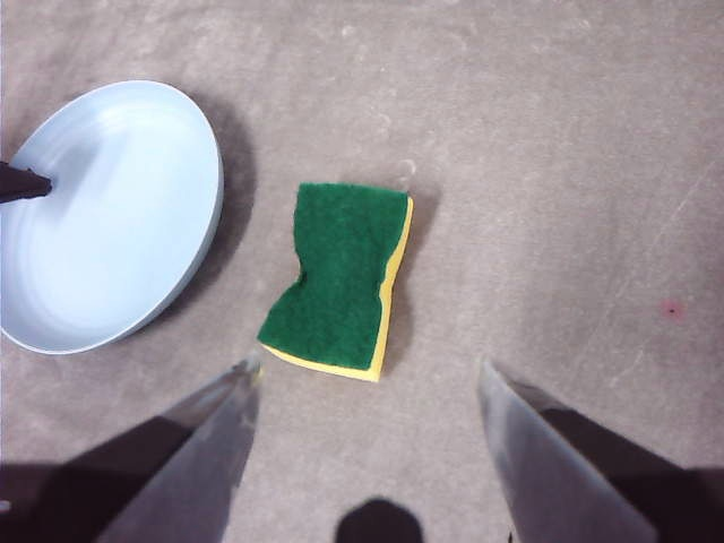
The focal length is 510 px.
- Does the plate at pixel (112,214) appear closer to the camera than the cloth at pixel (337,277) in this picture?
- no
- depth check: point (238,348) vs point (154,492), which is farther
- point (238,348)
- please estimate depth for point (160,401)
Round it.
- 32cm
